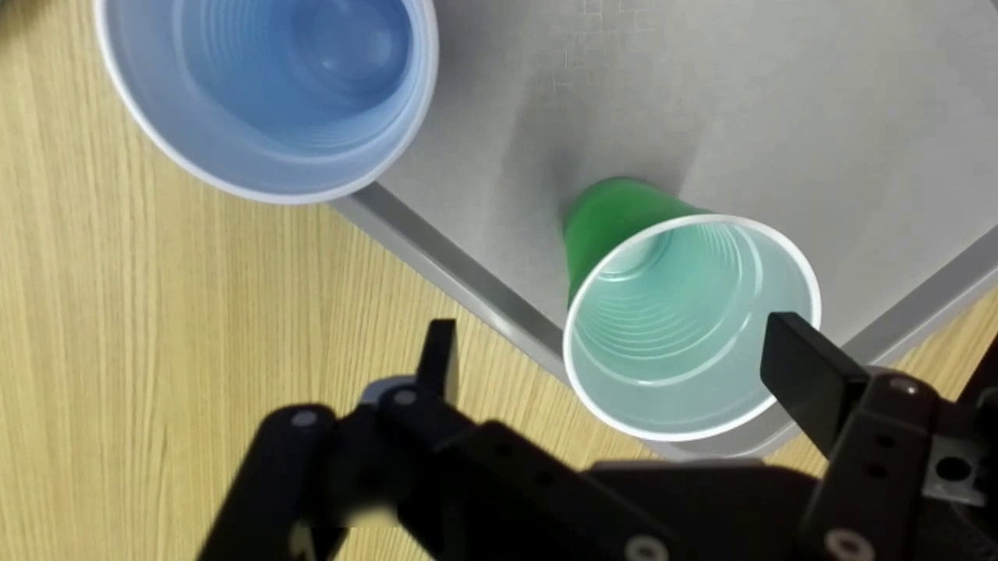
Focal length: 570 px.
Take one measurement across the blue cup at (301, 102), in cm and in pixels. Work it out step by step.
Actual size ≈ 8.8 cm
Opposite edges: (125, 102), (429, 102)
Apparent size = 429 - 125 = 304 px
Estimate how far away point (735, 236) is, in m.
0.229
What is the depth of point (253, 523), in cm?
8.4
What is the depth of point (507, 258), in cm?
31.9
